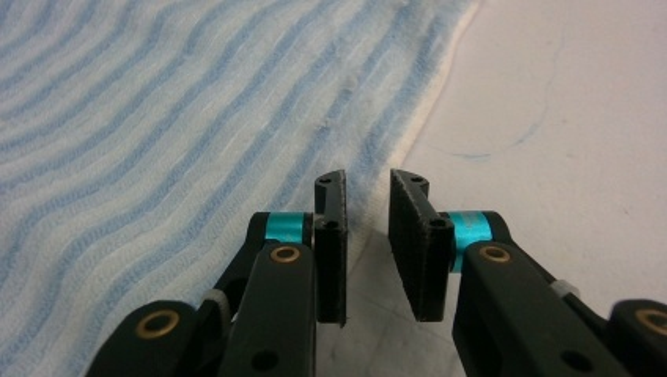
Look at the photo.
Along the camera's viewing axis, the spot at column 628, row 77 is 142 mm out.
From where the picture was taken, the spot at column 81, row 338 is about 96 mm away.
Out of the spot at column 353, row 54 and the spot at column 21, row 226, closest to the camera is the spot at column 21, row 226.
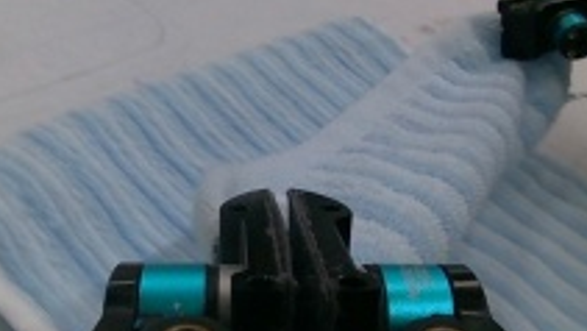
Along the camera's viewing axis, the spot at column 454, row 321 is 76 mm out.
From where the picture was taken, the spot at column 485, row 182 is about 227 mm away.
